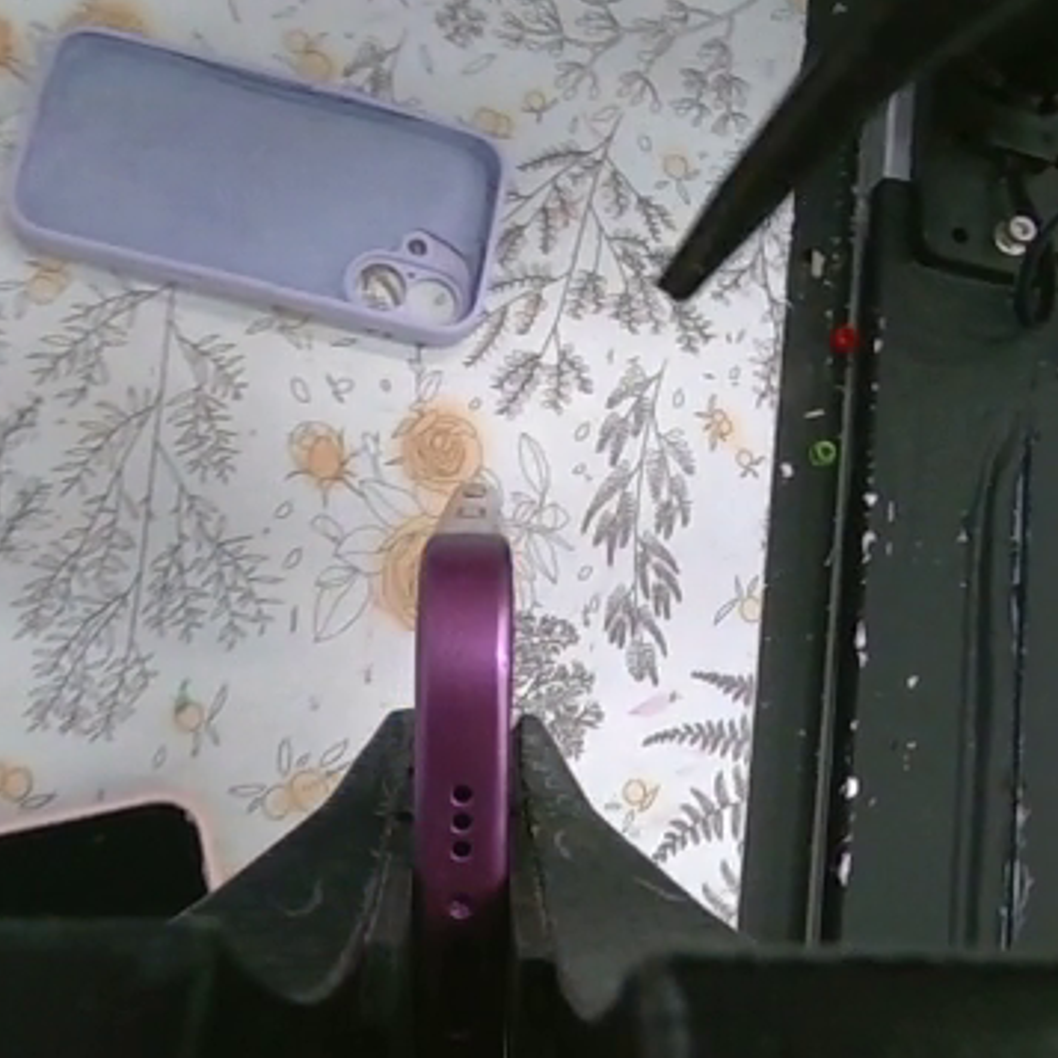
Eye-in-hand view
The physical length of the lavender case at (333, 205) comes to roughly 151 mm.
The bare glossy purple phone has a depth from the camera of 94 mm.
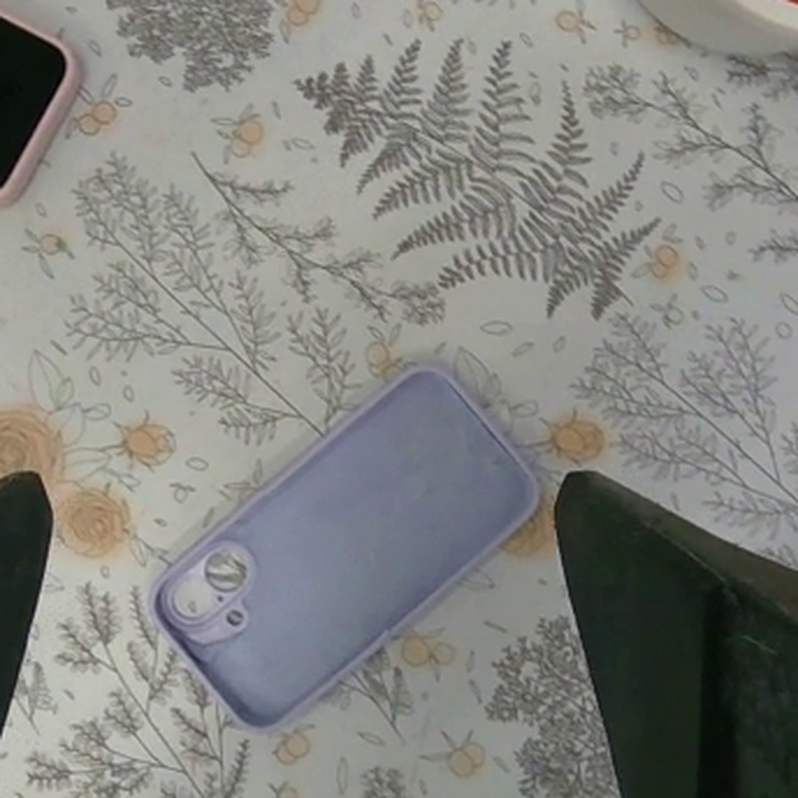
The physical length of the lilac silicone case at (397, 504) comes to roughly 153 mm.
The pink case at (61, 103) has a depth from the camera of 365 mm.
